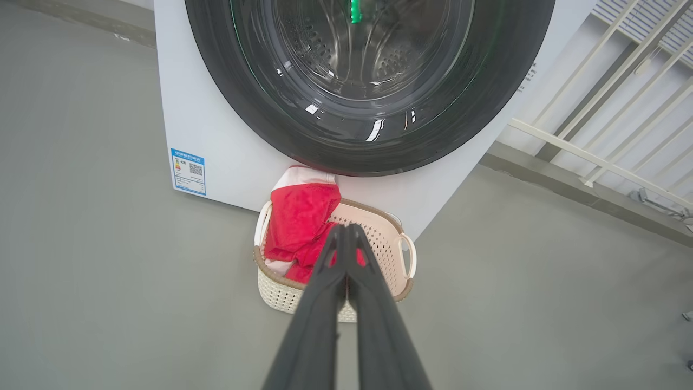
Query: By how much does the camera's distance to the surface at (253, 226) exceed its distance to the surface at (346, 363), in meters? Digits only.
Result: 0.191
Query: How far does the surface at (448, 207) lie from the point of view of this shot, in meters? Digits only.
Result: 0.922
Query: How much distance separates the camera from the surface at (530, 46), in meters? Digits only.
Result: 0.347
